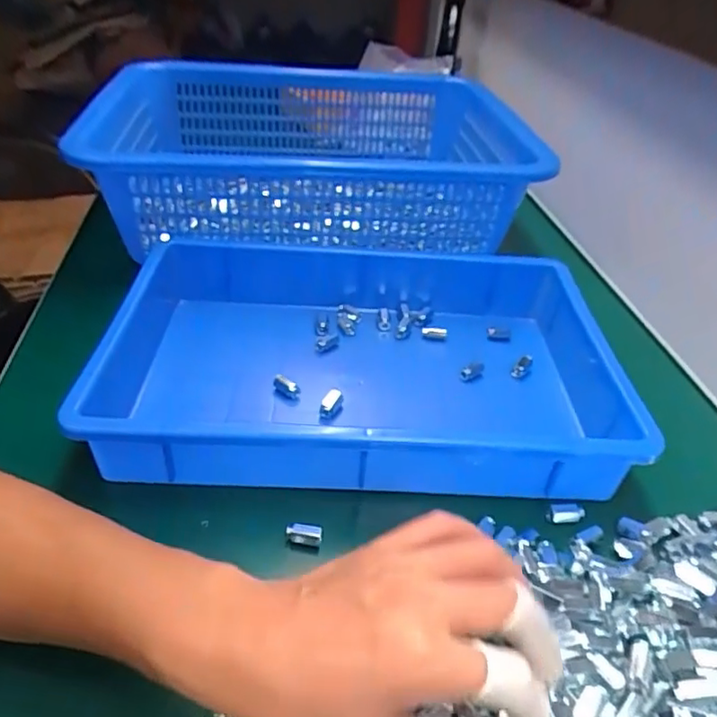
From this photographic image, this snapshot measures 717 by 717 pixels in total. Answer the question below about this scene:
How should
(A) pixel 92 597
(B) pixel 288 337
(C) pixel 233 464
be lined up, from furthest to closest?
(B) pixel 288 337
(C) pixel 233 464
(A) pixel 92 597

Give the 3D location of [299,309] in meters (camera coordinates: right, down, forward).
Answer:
(-0.053, -0.044, 0.546)

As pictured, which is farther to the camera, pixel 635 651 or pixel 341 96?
pixel 341 96

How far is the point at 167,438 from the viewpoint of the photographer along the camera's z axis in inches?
13.82

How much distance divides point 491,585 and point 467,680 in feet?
0.128

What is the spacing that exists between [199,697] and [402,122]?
743mm

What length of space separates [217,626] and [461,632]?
0.316ft

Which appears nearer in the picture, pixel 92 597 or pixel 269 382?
pixel 92 597

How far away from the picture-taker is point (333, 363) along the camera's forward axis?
49.8 centimetres

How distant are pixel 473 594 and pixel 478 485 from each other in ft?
0.507

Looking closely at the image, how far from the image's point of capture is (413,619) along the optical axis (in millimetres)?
224

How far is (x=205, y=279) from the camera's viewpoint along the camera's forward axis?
0.551 metres

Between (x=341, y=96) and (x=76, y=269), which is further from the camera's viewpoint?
(x=341, y=96)

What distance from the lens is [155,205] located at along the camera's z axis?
54.4cm

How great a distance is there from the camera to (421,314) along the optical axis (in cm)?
55.1

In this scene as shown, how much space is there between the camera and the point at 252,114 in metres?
0.789

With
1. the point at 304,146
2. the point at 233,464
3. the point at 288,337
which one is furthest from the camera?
the point at 304,146

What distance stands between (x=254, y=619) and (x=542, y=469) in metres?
0.206

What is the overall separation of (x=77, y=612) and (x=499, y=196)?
1.536ft

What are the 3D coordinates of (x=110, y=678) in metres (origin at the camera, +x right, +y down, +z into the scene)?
(-0.122, 0.158, 0.296)

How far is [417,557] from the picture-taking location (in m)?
0.254

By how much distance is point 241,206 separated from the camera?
55.0 centimetres

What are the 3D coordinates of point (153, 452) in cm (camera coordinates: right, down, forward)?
(-12.3, 5.6, 35.9)
